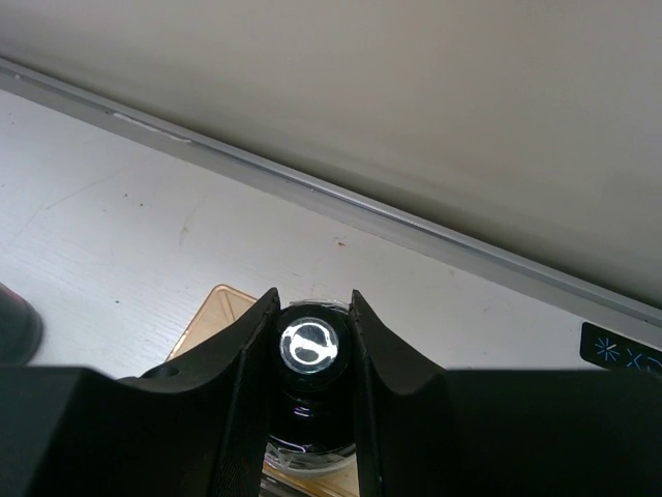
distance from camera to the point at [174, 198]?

Approximately 361 millimetres.

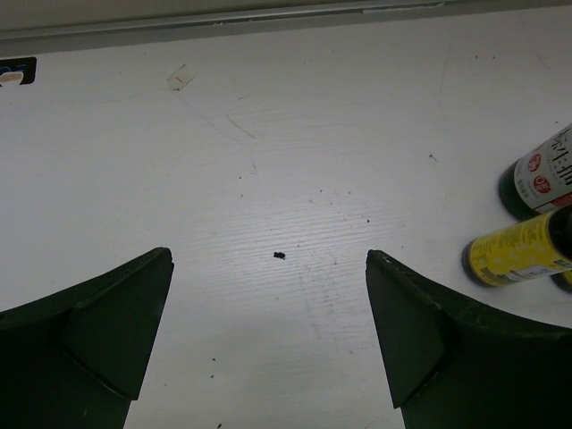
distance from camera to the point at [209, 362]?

Approximately 284 millimetres.

